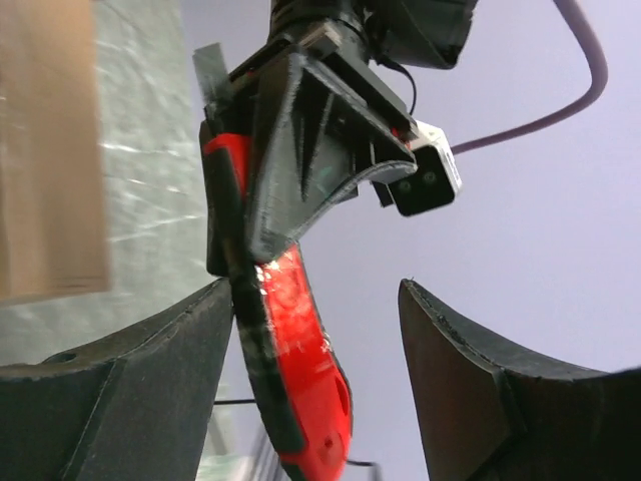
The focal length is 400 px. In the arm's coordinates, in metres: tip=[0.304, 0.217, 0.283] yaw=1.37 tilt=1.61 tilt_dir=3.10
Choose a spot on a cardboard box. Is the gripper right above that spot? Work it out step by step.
Cardboard box: pixel (52, 192)
Where the gripper would land: (295, 290)
Gap right in the image ≈ -0.015 m
Gap up in the image ≈ 0.097 m
Image right, in the arm's axes = (cos(yaw), sin(yaw)) = (cos(1.37), sin(1.37)) = (0.199, 0.980)
Image up, in the arm's axes = (-sin(yaw), cos(yaw)) = (-0.980, 0.199)
Move = gap right × image right + gap up × image up = -0.015 × (0.199, 0.980) + 0.097 × (-0.980, 0.199) = (-0.098, 0.005) m
Target = tip + move = (0.304, 0.217) + (-0.098, 0.005) = (0.206, 0.222) m
Length of the move = √((-0.098)² + 0.005²) = 0.098 m
Lined up (within 0.02 m)? 0.098 ≥ 0.02, so no
